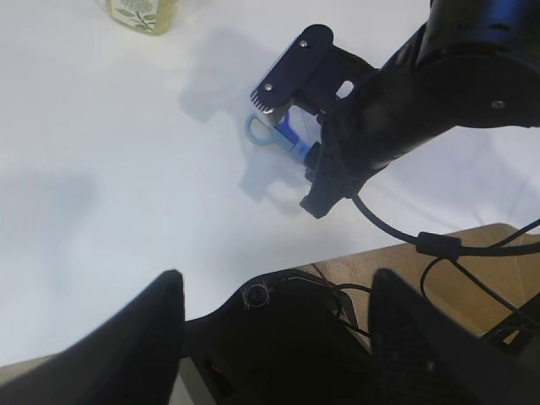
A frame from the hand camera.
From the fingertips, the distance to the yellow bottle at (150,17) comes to 324mm.
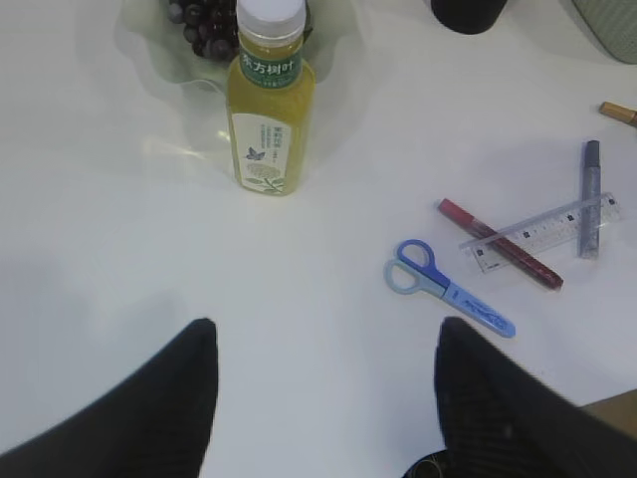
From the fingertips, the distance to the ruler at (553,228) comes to 408mm.
